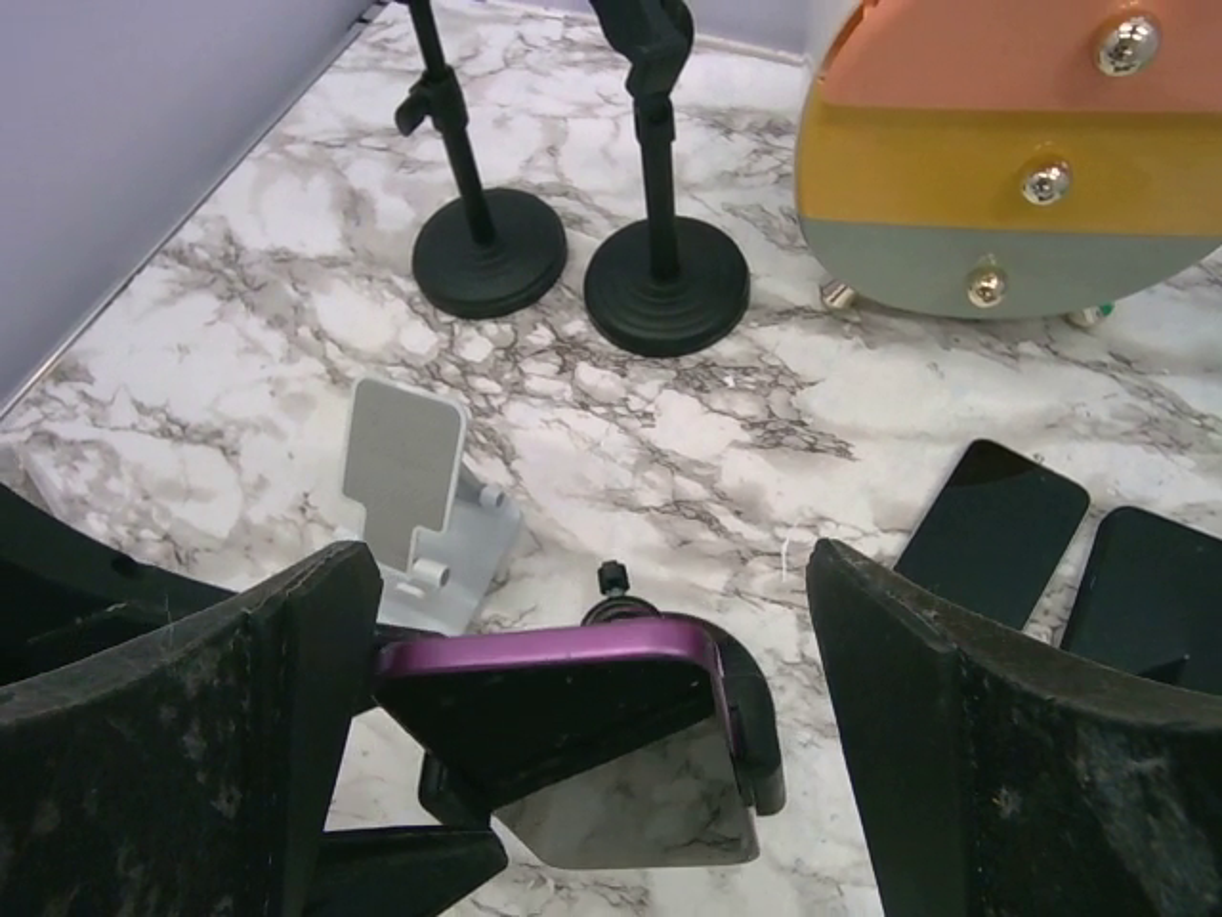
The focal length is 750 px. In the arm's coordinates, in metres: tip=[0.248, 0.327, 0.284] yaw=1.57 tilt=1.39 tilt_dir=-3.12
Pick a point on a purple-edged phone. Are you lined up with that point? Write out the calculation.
Purple-edged phone: pixel (587, 734)
Spot straight below the gripper: (668, 761)
Gap right in the picture ~ -0.005 m
Gap up in the picture ~ -0.026 m, ignoring height (the point only appears above the landing spot because of the viewpoint)
Picture right, in the arm's axes = (cos(yaw), sin(yaw)) = (cos(1.57), sin(1.57)) = (0.001, 1.000)
Picture up, in the arm's axes = (-sin(yaw), cos(yaw)) = (-1.000, 0.001)
Move = gap right * picture right + gap up * picture up = -0.005 * (0.001, 1.000) + (-0.026) * (-1.000, 0.001) = (0.026, -0.005) m
Target = tip + move = (0.248, 0.327) + (0.026, -0.005) = (0.274, 0.322) m
Distance to move = sqrt(0.026**2 + (-0.005)**2) = 0.026 m
Lined up (within 0.02 m)? 0.026 >= 0.02, so no
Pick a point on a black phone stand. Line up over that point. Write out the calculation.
Black phone stand: pixel (489, 253)
Spot straight below the gripper: (668, 761)
Gap right in the picture ~ -0.109 m
Gap up in the picture ~ 0.331 m
Picture right, in the arm's axes = (cos(yaw), sin(yaw)) = (cos(1.57), sin(1.57)) = (0.001, 1.000)
Picture up, in the arm's axes = (-sin(yaw), cos(yaw)) = (-1.000, 0.001)
Move = gap right * picture right + gap up * picture up = -0.109 * (0.001, 1.000) + 0.331 * (-1.000, 0.001) = (-0.331, -0.109) m
Target = tip + move = (0.248, 0.327) + (-0.331, -0.109) = (-0.083, 0.218) m
Distance to move = sqrt((-0.331)**2 + (-0.109)**2) = 0.348 m
Lined up before the move (within 0.02 m)? 0.348 >= 0.02, so no
